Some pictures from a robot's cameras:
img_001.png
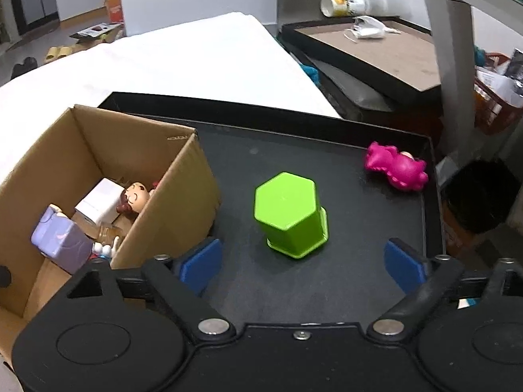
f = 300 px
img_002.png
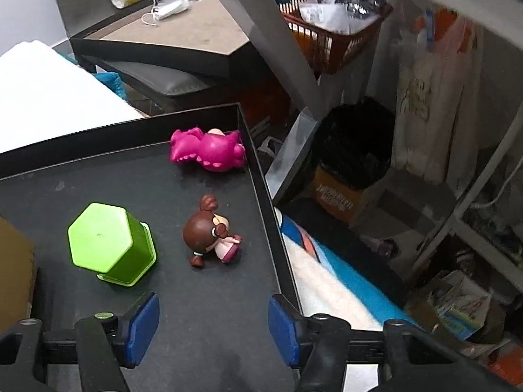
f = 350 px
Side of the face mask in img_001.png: right.
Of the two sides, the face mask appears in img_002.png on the left.
